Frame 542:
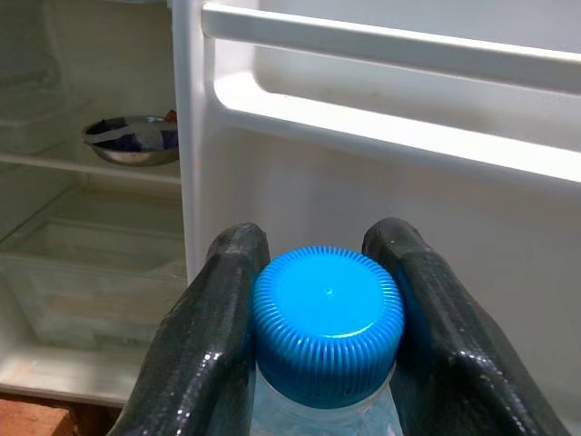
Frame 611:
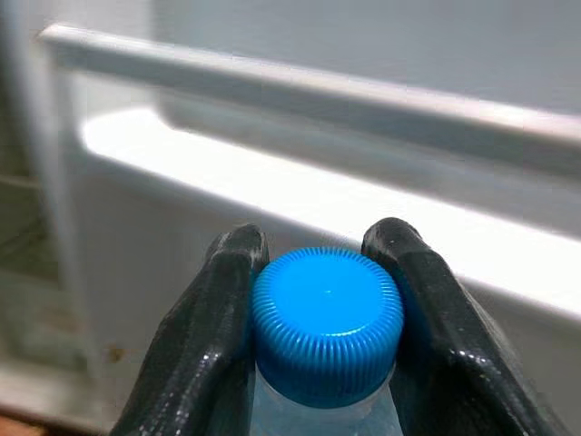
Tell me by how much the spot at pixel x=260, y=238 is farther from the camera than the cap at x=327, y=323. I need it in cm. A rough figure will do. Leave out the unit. 2
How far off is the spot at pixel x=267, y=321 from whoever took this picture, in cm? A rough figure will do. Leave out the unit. 6
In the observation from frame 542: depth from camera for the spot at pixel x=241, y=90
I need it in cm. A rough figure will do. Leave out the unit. 22
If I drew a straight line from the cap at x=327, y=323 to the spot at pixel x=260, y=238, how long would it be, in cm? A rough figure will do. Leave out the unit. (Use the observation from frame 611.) 3
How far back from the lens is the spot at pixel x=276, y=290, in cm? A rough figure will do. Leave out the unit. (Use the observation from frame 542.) 7
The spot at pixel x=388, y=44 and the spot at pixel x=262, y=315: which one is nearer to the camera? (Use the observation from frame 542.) spot at pixel x=262, y=315
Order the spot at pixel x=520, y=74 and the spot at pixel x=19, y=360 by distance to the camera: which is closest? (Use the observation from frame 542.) spot at pixel x=520, y=74
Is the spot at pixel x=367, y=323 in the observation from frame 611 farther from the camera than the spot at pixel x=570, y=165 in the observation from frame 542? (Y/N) N
